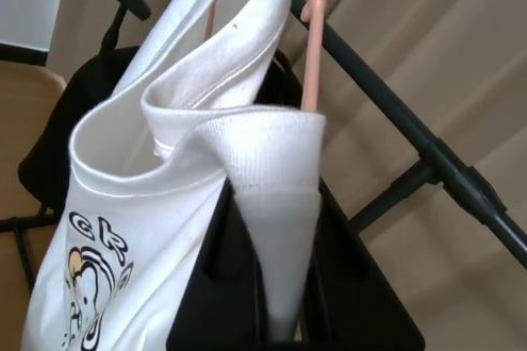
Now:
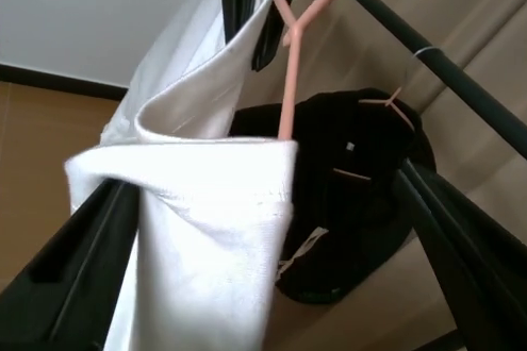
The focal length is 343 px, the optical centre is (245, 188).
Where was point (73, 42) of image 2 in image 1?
out of view
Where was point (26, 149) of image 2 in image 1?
out of view
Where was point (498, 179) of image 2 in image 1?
[361, 118]
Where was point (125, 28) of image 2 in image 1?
out of view
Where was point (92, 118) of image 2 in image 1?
out of view
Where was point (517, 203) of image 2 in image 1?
[376, 139]
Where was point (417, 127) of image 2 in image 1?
[291, 71]
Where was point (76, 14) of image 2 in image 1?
out of view
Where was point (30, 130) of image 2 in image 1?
out of view
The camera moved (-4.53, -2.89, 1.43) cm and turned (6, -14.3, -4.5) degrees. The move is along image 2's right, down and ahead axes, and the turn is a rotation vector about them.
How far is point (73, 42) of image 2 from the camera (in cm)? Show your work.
Match in image 1: out of view, so can't triangulate
Depth by eye ≈ 162.6 cm
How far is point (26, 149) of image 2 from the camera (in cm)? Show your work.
Match in image 1: out of view, so can't triangulate
Depth by eye ≈ 147.8 cm
